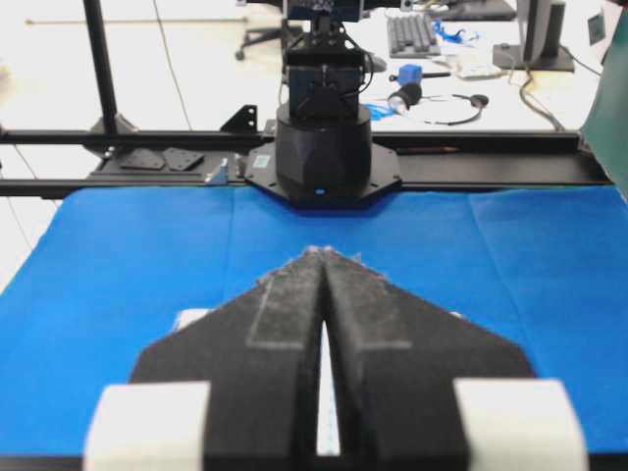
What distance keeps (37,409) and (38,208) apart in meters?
0.409

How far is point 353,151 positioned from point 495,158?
0.862 feet

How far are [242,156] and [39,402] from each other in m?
0.484

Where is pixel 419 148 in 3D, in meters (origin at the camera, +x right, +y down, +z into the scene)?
(0.161, -0.141, 0.938)

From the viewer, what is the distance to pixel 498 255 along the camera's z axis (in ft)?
2.289

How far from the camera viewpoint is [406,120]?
1146 millimetres

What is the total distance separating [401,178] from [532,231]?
174 mm

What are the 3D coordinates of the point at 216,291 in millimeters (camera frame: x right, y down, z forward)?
(-93, 47, 631)

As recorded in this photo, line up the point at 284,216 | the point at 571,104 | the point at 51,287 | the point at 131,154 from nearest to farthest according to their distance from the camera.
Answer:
the point at 51,287, the point at 284,216, the point at 131,154, the point at 571,104

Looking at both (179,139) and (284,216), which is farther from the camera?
(179,139)

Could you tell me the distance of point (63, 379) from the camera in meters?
0.525

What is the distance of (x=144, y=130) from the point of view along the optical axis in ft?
3.166

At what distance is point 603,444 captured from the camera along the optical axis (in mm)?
475

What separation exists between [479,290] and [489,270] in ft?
0.136

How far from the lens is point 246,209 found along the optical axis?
0.782 meters

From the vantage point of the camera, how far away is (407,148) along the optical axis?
938 mm

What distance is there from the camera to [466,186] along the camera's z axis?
83.6 centimetres

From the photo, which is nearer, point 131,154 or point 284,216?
point 284,216

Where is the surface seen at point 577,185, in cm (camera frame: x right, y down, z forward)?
(35.6, -7.8, 84.9)

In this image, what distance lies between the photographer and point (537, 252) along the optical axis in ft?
2.311

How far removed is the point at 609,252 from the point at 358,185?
0.970 ft

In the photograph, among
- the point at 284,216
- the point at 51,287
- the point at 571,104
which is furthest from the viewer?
the point at 571,104
